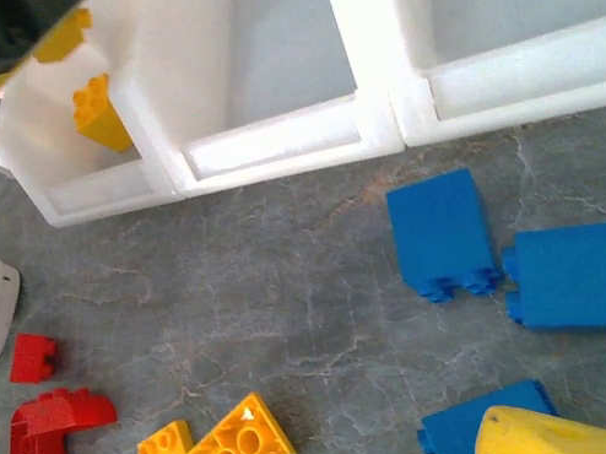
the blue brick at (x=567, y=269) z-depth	152 mm
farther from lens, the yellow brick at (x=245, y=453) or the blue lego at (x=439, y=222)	The yellow brick
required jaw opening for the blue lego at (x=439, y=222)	32 mm
